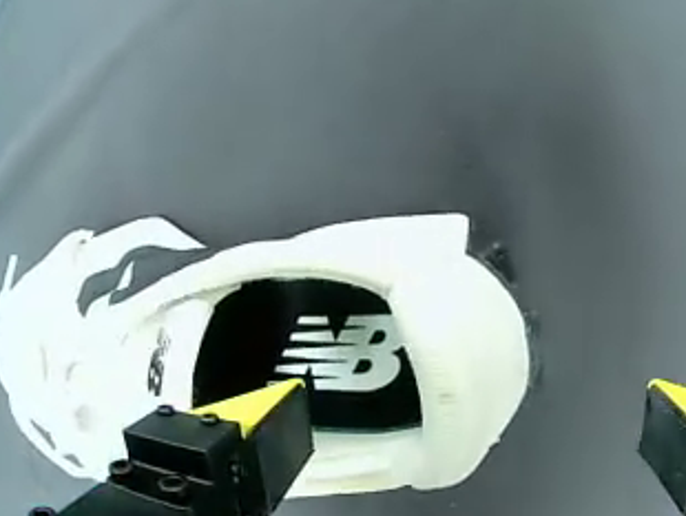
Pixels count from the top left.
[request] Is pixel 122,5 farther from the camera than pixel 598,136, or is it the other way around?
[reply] Pixel 122,5 sits farther back.
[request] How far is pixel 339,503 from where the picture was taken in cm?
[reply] Pixel 339,503 sits about 22.3 cm away.
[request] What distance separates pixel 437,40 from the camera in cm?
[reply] It's 19.7 cm away.
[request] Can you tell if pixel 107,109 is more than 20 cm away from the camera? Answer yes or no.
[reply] Yes
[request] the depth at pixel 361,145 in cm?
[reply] I'd estimate 20.7 cm.
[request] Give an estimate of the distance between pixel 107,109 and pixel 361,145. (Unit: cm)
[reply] They're about 15.8 cm apart.
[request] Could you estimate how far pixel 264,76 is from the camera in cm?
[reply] It's 21.7 cm away.
